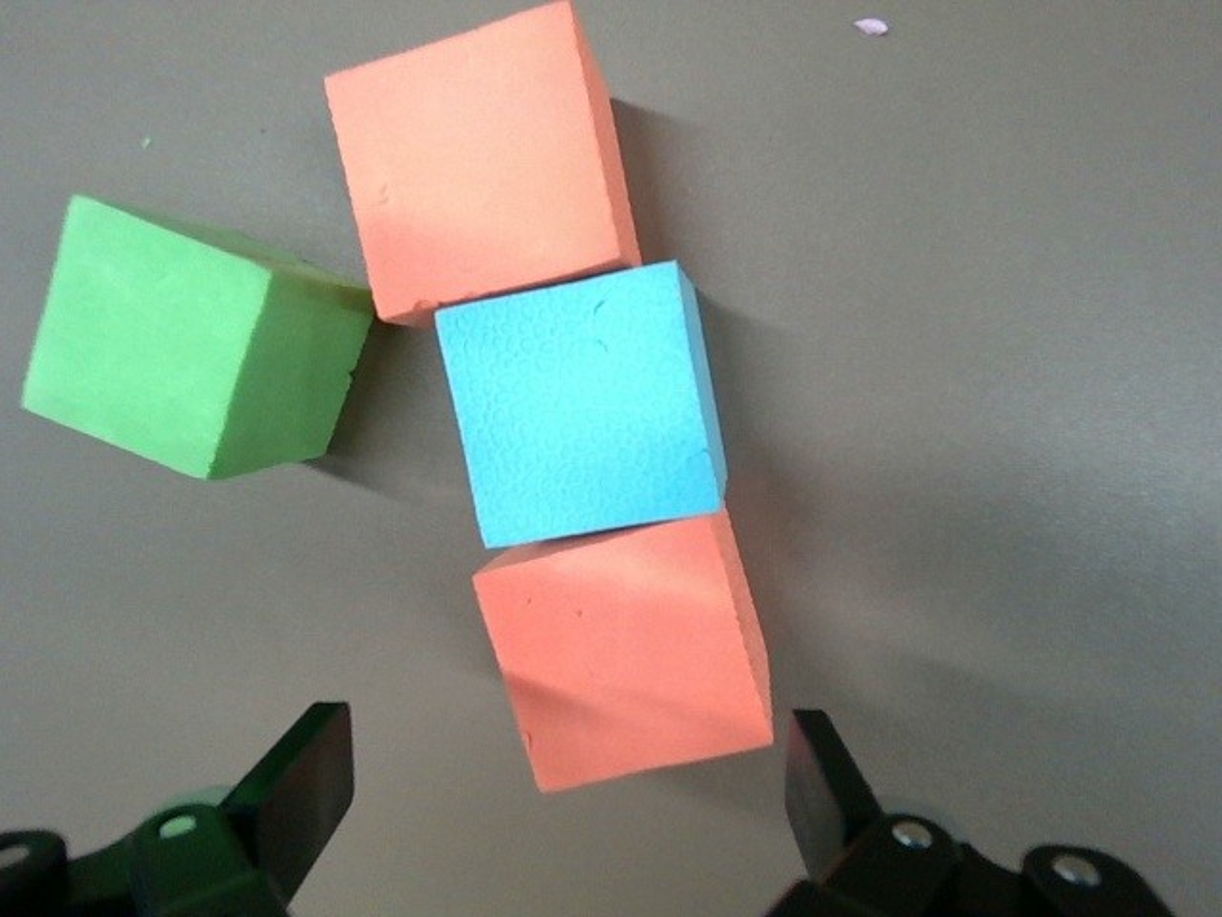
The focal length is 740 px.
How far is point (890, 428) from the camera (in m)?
0.222
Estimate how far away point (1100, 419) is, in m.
0.212
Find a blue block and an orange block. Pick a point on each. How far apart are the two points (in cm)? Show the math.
Blue block: pixel (579, 381), depth ~ 17.5 cm
Orange block: pixel (478, 134), depth ~ 17.3 cm
Difference in the image plane ~ 6.2 cm
Depth difference = 17.5 - 17.3 = 0.2 cm
Total distance = sqrt(difference in the image plane**2 + depth difference**2) = sqrt(6.2**2 + 0.2**2) = 6.2 cm
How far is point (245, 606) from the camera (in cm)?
26.6
